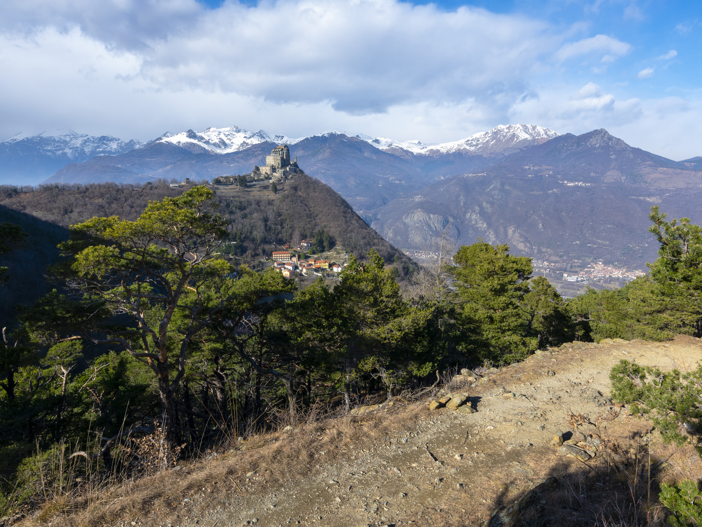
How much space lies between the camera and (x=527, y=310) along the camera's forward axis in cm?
1784

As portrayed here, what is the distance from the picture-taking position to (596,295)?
22.0 metres

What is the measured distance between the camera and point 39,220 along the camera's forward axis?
226 feet

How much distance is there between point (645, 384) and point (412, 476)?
3504 millimetres

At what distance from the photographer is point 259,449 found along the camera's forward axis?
5909 millimetres

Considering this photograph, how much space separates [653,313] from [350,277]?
42.0 ft

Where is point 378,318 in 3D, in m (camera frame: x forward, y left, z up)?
(11.63, -1.01, -1.88)

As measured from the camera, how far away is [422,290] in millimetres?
22304

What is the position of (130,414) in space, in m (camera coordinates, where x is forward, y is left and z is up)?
(12.30, 7.33, -5.11)

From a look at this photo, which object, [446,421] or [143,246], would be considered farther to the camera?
[143,246]

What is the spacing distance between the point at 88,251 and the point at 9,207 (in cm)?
9630

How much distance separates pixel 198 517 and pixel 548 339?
23.2 metres

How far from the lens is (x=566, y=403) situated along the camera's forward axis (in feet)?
24.0

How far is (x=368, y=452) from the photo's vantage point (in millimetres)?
5789

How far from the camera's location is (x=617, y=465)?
4.74 meters

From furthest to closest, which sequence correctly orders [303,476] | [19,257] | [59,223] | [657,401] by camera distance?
[59,223], [19,257], [303,476], [657,401]

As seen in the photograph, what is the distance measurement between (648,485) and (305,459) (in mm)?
4588

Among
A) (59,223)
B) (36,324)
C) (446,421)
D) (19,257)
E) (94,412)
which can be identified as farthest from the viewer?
(59,223)

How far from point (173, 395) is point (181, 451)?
5.01 feet

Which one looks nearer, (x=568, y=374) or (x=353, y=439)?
(x=353, y=439)

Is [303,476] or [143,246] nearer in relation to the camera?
[303,476]

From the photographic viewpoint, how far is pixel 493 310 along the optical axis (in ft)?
51.9

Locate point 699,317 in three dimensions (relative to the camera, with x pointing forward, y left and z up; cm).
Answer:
(1242, -1381, -217)
